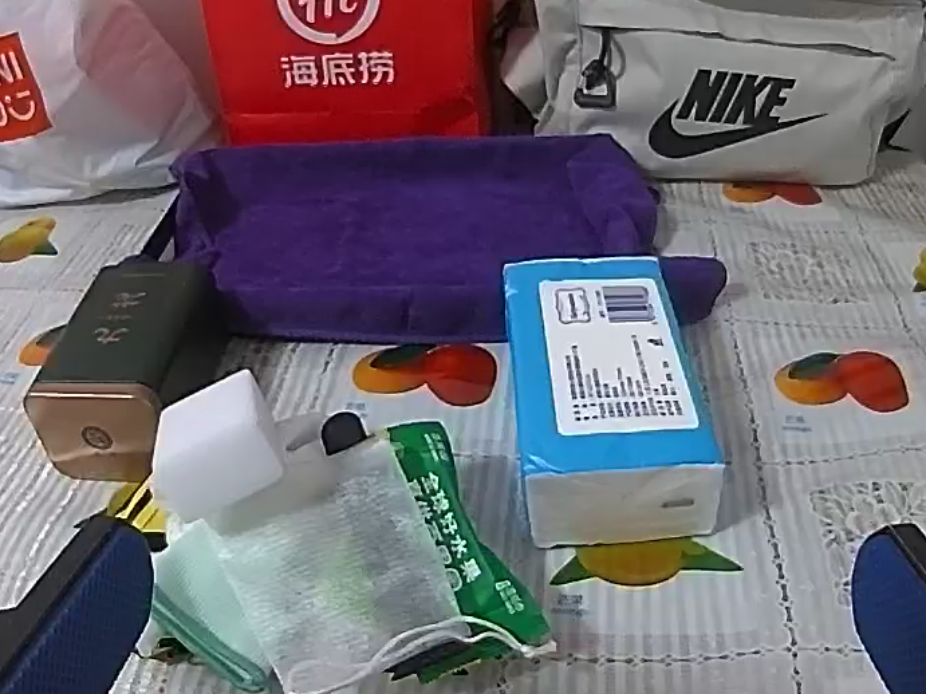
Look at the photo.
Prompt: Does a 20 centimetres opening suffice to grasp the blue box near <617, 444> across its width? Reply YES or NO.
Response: YES

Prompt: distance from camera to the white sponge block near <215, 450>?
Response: 31.2 centimetres

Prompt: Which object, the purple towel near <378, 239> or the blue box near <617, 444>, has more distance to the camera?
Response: the purple towel

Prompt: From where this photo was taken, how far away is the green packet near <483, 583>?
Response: 31.9 centimetres

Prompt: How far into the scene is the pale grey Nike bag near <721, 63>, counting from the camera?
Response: 61.2 centimetres

